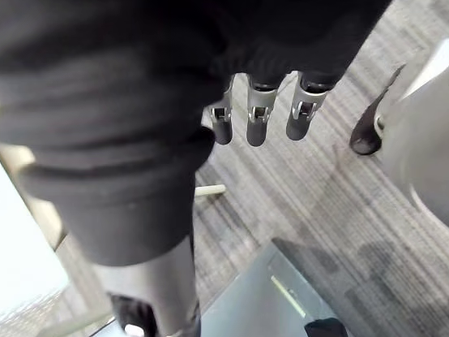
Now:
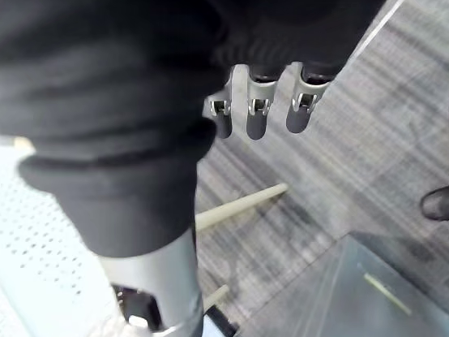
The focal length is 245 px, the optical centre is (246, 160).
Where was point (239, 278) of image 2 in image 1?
hidden
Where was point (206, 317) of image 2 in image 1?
hidden
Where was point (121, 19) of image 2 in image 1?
on the gripper
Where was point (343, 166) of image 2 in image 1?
[274, 176]
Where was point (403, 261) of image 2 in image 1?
[313, 269]
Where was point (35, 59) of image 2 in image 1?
on the gripper
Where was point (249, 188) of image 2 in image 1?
hidden
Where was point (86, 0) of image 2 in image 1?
on the gripper
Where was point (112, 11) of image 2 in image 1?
on the gripper
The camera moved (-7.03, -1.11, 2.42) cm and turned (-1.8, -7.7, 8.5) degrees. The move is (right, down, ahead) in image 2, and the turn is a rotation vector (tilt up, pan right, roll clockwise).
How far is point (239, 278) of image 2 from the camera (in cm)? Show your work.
In image 1: hidden, so can't triangulate
Estimated depth ≈ 72.4 cm
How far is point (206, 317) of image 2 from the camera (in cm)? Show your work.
In image 1: hidden, so can't triangulate
Estimated depth ≈ 79.0 cm
